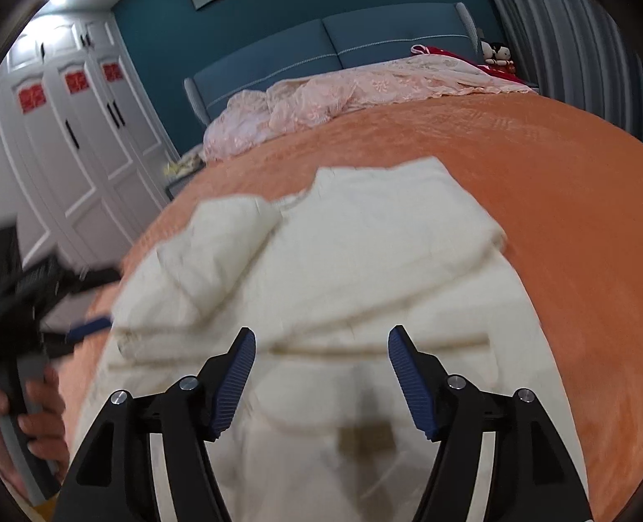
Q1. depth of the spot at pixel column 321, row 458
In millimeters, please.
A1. 106

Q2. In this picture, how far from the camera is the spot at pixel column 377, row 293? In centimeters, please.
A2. 19.0

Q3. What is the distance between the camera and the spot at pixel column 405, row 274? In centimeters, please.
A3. 19.1

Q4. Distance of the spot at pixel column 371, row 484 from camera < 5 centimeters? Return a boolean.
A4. False

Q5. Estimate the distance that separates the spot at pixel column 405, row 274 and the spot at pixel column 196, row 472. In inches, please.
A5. 7.2

